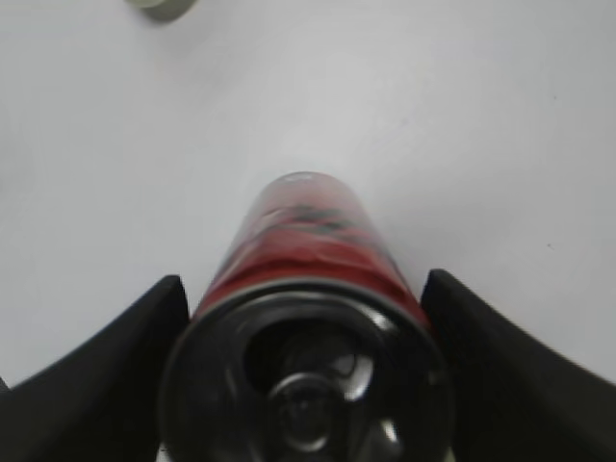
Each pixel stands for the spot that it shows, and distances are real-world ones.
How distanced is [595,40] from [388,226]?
4.71 inches

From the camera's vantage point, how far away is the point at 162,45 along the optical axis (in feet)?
0.75

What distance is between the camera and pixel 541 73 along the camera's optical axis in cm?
21.0

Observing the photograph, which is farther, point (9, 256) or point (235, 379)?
point (9, 256)

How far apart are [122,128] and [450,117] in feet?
0.52

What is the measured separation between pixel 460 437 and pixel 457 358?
1.5 centimetres

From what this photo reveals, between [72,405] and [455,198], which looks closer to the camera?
[72,405]

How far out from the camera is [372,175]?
0.739 ft

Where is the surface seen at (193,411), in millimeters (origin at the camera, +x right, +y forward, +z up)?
(-20, 82, -34)

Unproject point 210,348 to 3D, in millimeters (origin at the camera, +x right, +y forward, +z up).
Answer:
(-17, 81, -23)

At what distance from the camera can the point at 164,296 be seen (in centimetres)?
10.3

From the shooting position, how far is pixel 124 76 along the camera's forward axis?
0.759ft

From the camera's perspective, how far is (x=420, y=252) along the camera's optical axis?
226 millimetres

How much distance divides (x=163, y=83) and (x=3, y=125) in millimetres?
87

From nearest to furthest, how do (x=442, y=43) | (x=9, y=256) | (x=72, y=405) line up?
(x=72, y=405) → (x=442, y=43) → (x=9, y=256)

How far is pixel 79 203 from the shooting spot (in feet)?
0.79

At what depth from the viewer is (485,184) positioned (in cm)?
21.9
